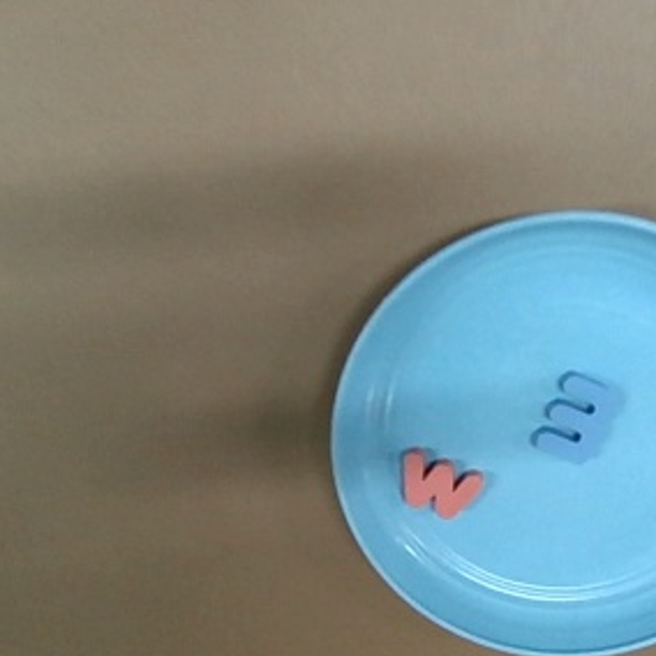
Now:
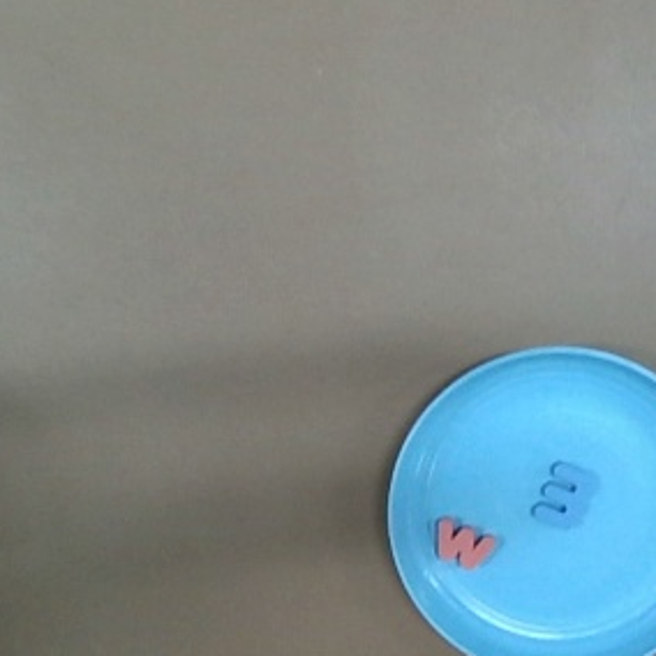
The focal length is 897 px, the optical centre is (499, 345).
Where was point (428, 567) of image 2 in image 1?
[391, 516]
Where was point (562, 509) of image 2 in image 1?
[575, 436]
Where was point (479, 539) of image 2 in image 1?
[460, 477]
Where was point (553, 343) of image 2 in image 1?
[561, 203]
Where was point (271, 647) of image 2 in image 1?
[189, 618]
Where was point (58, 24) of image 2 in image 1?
out of view
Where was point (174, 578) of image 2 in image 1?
[50, 534]
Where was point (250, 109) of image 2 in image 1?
out of view
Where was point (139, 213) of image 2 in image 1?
out of view
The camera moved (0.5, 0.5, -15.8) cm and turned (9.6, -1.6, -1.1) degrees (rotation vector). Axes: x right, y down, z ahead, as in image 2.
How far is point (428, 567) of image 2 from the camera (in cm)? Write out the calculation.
Match in image 1: (391, 516)
Lens distortion: small
With the camera's turn undone = (391, 516) rotated by (-9.6, 1.6, 1.1) degrees = (407, 676)
Shift in y = 676 − 567 = 109 px
Pixels from centre = 676 − 345 = 331 px
Depth = (focal length × move down − pixels from centre × move ahead) ÷ shift = (897 × 0.5 − 331 × (-15.8)) ÷ 109 = (448.5 − (-5229.8)) ÷ 109 = 5678.3 ÷ 109 = 52.1 cm
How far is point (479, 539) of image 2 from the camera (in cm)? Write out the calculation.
Match in image 1: (460, 477)
Lens distortion: small
With the camera's turn undone = (460, 477) rotated by (-9.6, 1.6, 1.1) degrees = (480, 635)
Shift in y = 635 − 539 = 96 px
Pixels from centre = 635 − 345 = 290 px
Depth = (focal length × move down − pixels from centre × move ahead) ÷ shift = (897 × 0.5 − 290 × (-15.8)) ÷ 96 = (448.5 − (-4582)) ÷ 96 = 5030.5 ÷ 96 = 52.4 cm
